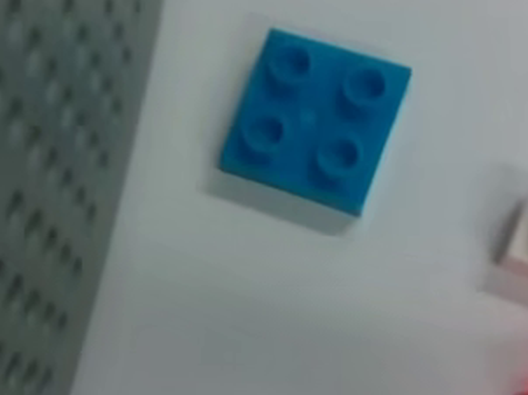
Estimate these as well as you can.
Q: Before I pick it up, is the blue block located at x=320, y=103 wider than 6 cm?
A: no
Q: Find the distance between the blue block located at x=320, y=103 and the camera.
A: Looks like 21.8 cm.
